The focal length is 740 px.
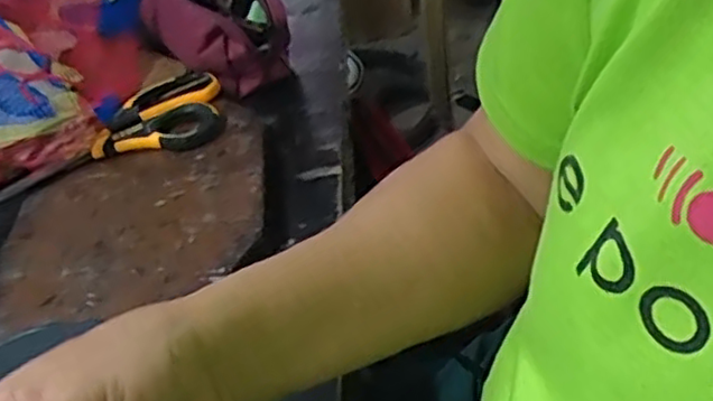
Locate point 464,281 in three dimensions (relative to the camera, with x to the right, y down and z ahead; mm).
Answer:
(52, 39, 362)

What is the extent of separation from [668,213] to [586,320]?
4.6 centimetres

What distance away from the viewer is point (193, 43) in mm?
581

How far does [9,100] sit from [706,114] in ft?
1.536

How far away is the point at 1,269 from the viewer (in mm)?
472

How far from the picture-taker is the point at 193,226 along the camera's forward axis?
0.472 m

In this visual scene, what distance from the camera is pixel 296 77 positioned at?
2.016 ft

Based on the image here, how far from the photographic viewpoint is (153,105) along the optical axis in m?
0.563

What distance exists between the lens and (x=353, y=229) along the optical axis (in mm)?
361

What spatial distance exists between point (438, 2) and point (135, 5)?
860 mm

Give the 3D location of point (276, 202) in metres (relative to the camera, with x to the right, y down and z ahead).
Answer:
(-0.054, 0.001, 0.502)

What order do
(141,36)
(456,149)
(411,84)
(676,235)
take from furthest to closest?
(411,84), (141,36), (456,149), (676,235)

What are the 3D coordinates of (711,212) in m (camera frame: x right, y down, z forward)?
(0.093, 0.003, 0.198)

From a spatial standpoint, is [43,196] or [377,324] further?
[43,196]

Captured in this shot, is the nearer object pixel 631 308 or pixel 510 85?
pixel 631 308

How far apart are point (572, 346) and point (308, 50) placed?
0.453m

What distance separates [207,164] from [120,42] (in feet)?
0.646

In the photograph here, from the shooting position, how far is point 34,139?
0.543 meters

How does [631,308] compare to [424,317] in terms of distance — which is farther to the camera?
[424,317]

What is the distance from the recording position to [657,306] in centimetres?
21.6

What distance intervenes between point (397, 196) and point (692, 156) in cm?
19.0

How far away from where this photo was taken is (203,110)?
0.553 m

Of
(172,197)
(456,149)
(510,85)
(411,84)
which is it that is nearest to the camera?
(510,85)
